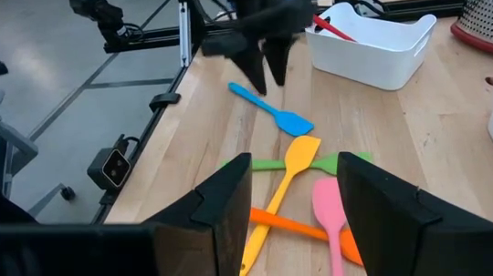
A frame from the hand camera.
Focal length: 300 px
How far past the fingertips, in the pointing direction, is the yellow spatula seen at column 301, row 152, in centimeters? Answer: 27.9 centimeters.
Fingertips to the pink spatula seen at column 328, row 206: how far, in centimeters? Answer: 26.1 centimeters.
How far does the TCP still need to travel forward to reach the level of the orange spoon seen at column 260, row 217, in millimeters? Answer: 188 millimeters.
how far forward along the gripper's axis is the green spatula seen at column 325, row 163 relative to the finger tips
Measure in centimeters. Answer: 26.3 centimeters.
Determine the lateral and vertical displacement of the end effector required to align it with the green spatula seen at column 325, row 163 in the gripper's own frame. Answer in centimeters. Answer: Right: 7.2 centimeters and down: 15.1 centimeters.
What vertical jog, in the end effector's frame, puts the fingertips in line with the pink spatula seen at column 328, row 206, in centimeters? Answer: Down: 16.7 centimeters.
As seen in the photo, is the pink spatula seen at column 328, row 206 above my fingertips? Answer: No.
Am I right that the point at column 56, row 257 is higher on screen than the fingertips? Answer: No.
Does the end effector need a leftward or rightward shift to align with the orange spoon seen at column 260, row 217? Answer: Left.
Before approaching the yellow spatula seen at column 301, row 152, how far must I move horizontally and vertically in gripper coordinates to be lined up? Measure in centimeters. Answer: Right: 4.0 centimeters and down: 14.3 centimeters.
